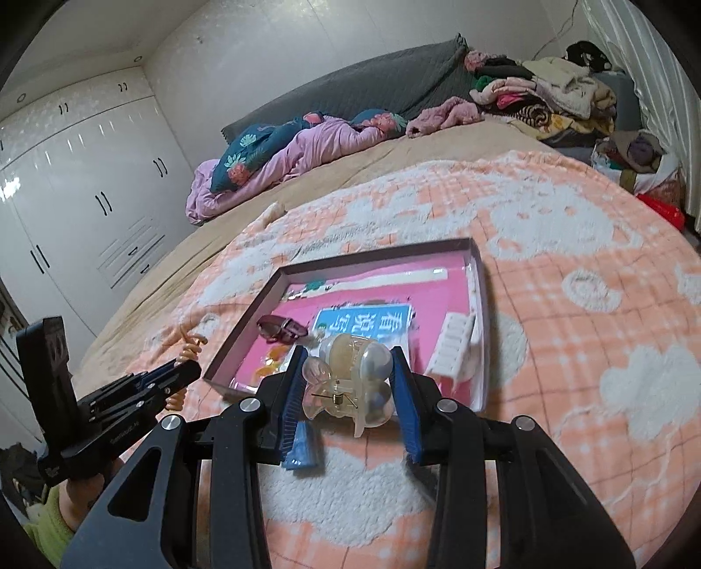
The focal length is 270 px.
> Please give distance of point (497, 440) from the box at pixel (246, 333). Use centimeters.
35.0
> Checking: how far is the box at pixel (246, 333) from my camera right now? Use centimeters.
35.5
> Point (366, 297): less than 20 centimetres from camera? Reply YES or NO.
NO
